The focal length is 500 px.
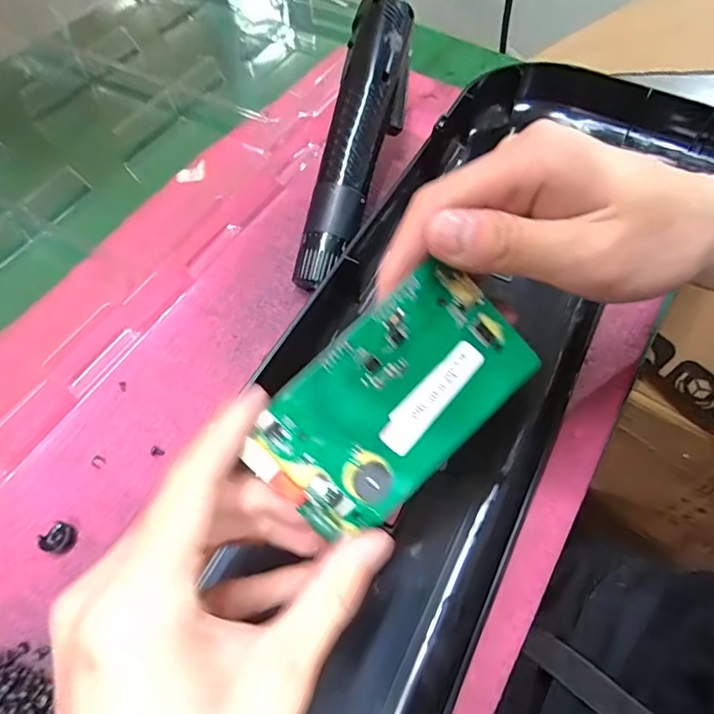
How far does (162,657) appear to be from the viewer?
0.12 metres

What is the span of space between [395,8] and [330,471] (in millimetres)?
297

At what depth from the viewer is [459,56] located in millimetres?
465

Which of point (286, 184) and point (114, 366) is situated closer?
point (114, 366)

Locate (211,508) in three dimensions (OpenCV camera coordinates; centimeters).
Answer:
(-4.3, 4.5, 15.0)

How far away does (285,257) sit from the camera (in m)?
0.34

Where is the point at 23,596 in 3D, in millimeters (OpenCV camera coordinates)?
(-156, 112, 234)

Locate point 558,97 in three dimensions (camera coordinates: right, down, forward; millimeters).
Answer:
(152, -196, 379)

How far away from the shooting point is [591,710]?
13.40 inches

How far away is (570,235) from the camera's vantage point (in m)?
0.17

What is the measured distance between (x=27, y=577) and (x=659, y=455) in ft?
2.09

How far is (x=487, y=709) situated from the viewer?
21.5 centimetres

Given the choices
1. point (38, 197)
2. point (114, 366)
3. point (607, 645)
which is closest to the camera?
point (114, 366)

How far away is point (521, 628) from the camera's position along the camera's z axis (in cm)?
22.8

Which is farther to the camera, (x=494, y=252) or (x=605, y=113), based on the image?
(x=605, y=113)

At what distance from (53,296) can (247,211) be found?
0.458 feet

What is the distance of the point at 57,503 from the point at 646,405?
570 mm

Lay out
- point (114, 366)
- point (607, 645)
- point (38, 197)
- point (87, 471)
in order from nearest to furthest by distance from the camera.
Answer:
point (87, 471) → point (114, 366) → point (38, 197) → point (607, 645)

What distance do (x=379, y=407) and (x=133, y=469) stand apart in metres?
0.15

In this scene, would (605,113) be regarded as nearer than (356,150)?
No

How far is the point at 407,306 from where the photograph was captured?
7.39 inches

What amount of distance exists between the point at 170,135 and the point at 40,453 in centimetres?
27.5

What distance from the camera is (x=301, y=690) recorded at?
0.15 m
